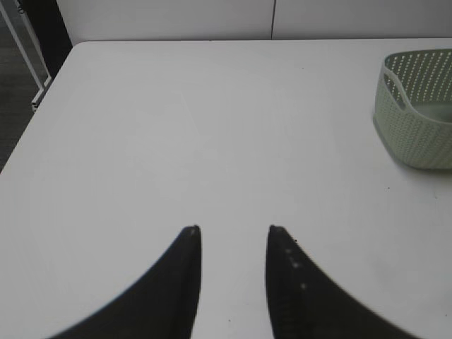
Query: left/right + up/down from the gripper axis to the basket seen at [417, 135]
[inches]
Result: right 8.3 inches, down 1.7 inches
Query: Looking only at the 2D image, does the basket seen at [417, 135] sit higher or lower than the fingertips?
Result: higher
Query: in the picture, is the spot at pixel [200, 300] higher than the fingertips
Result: no
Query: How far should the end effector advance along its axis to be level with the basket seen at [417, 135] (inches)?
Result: 11.0 inches
